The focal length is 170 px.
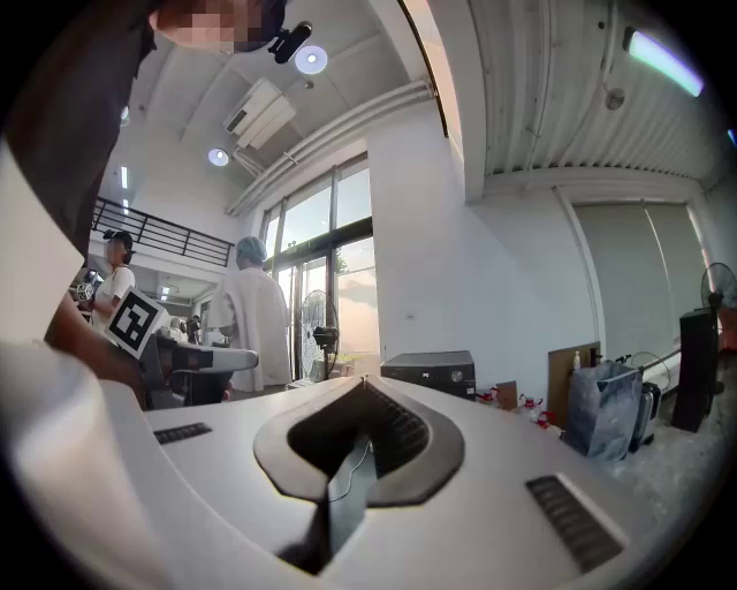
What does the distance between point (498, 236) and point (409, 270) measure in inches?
40.96

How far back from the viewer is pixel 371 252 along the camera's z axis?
2700 millimetres

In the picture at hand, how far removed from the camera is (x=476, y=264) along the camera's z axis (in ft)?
5.320

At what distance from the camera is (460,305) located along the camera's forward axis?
5.392 feet

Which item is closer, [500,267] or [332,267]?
[500,267]

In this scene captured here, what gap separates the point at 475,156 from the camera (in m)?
1.121

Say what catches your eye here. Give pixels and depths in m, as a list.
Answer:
- machine (428, 370): 0.980 m

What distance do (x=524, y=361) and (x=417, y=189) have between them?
91.30 inches

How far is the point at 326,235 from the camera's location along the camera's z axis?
3095mm

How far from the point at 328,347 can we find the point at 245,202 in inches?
222.95

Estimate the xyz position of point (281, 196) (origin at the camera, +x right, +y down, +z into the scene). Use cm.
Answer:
(-250.2, -276.7, 432.3)

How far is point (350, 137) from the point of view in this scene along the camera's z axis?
295.7cm

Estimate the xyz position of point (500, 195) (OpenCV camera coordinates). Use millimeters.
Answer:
(1503, -1113, 1552)

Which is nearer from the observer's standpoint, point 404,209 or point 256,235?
point 404,209

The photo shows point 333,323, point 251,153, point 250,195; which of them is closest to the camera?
point 333,323

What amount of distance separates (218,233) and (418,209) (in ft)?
19.868

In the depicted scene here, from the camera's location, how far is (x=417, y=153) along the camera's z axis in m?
2.139

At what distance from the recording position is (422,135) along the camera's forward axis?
7.047 feet
